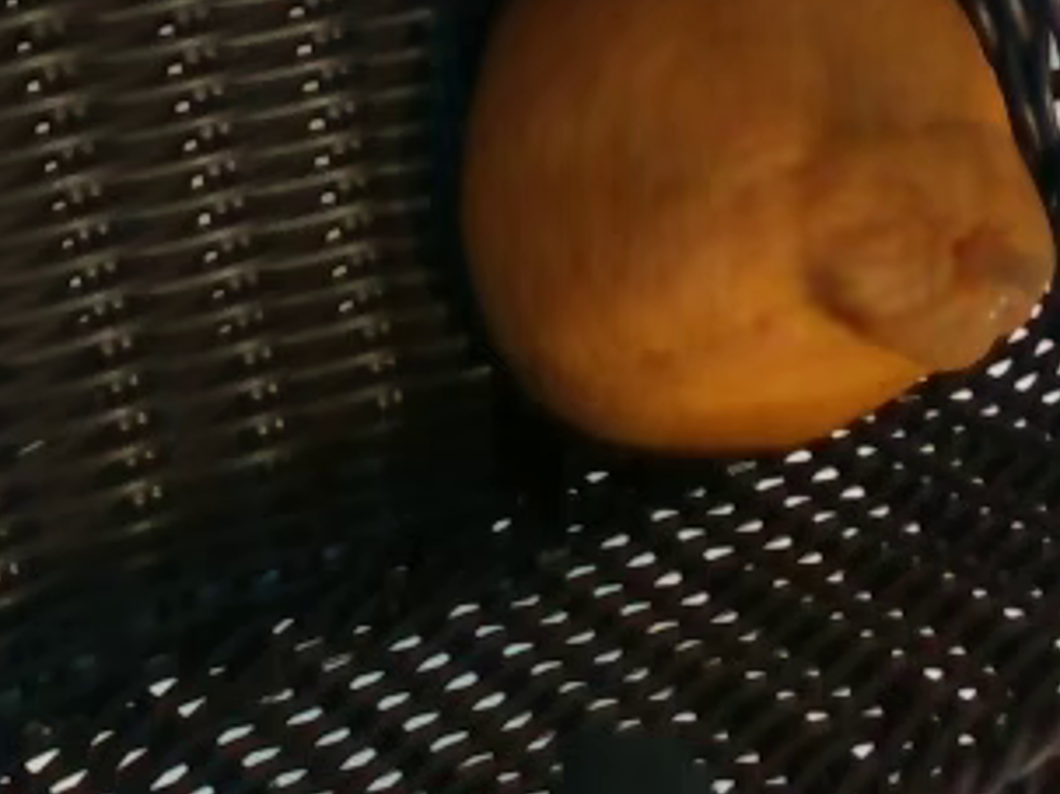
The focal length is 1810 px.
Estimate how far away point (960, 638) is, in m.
0.18
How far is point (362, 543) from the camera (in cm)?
19.5
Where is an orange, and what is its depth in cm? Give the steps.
Pixel: (743, 169)
Edges: (474, 281), (979, 48)
Size in the image = sqrt((979 - 474)**2 + (281 - 48)**2) = 556 px
Real size ~ 5.4 cm
Distance from the camera = focal length * real size / size in the image = 1810 * 5.4 / 556 = 17.6 cm
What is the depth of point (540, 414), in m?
0.20
